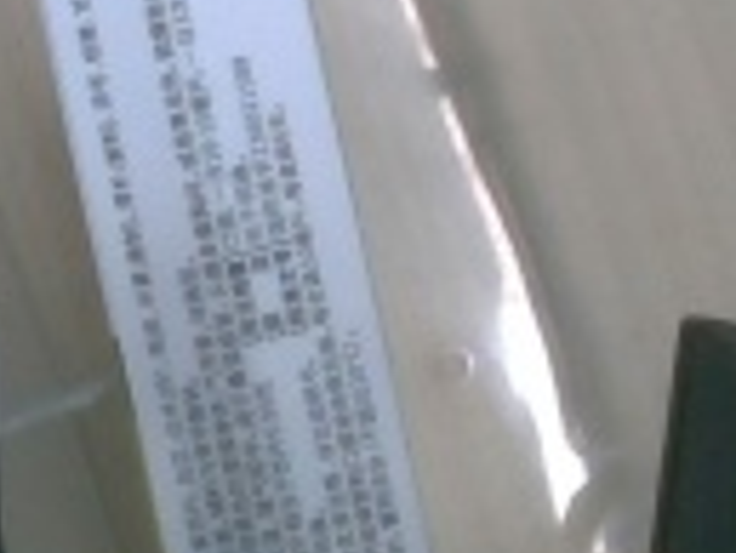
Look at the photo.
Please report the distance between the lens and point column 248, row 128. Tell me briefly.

It's roughly 130 millimeters from the lens.

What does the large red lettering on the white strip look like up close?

The lettering on the white strip isn't large and red; it is small, dark print that is too blurry to read.

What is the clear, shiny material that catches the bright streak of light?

It looks like clear plastic wrapping or packaging.

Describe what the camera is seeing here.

This is a blurry close-up of a pale label covered in small dark print, running at a slant down the left side of the view. Shiny clear plastic lies beside it with a bright glare, over a beige surface. A dark object pokes in at the lower right edge.

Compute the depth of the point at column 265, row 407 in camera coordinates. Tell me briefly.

It's about 130 millimeters away.

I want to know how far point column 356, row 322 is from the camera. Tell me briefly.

133 millimeters, roughly.

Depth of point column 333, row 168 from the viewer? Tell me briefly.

It's 133 millimeters away.

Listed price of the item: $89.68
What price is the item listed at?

The item is listed at $89.68.

